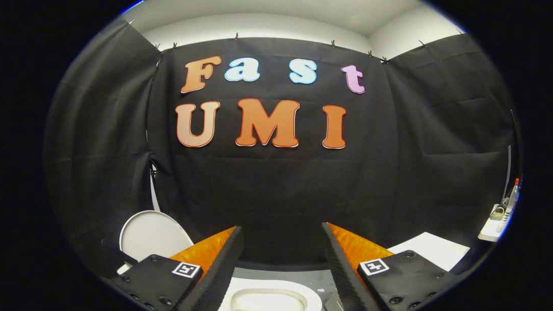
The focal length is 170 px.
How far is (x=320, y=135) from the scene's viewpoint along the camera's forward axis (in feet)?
3.568

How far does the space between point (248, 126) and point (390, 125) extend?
3.578ft

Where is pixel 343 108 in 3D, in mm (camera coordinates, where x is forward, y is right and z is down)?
(1102, 482, -400)

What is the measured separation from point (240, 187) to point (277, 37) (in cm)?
148.3

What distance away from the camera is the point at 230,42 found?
108.2 cm

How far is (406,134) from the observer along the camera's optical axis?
1.009 metres

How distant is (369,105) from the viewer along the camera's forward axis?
111.6 centimetres

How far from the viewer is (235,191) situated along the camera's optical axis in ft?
3.554

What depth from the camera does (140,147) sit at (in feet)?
3.114

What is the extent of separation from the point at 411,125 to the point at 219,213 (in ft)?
5.470

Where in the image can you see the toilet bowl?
(268, 304)

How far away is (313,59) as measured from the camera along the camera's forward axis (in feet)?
3.631

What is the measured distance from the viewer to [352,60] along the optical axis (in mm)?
1123

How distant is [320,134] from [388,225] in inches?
42.80

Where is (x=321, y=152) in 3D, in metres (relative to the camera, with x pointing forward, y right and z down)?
(1.089, 0.305, -0.021)

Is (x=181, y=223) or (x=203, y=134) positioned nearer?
(x=203, y=134)
